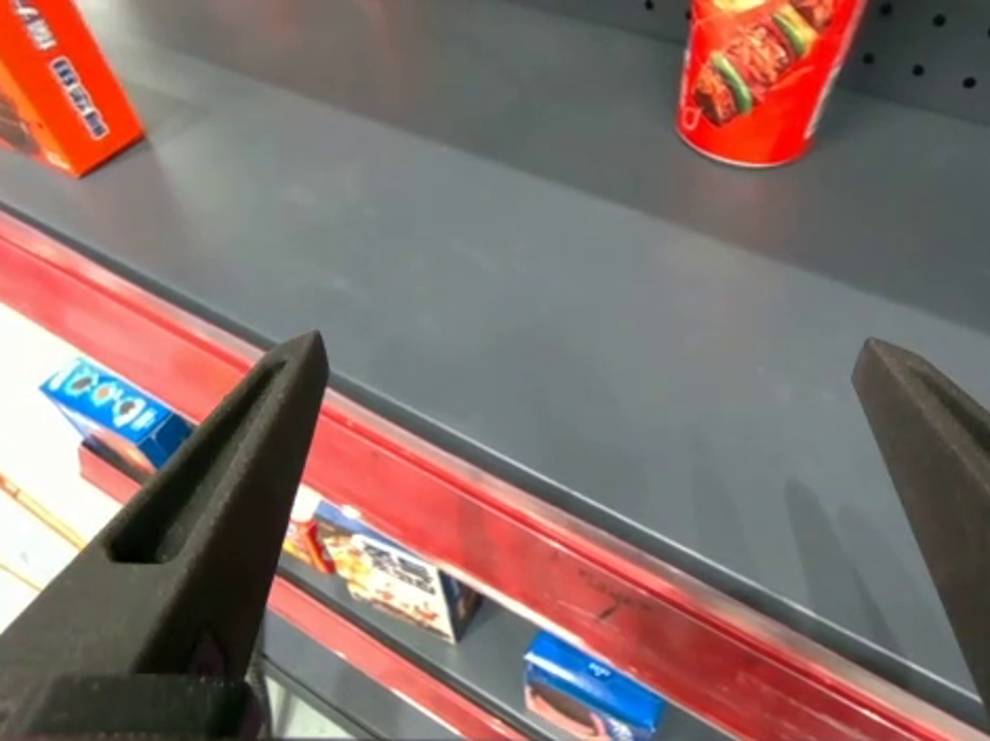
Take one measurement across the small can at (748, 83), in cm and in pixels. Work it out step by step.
Actual size ~ 6.6 cm
Edge pixels: (683, 83), (833, 83)
Size in pixels = 833 - 683 = 150 px
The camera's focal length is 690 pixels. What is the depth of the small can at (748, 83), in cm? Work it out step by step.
Depth = focal length * actual size / size in pixels = 690 * 6.6 / 150 = 30.4 cm
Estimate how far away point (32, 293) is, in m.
0.300
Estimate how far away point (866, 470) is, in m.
0.238
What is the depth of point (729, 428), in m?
0.248
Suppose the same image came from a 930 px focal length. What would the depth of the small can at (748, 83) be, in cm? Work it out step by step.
Depth = focal length * actual size / size in pixels = 930 * 6.6 / 150 = 40.9 cm
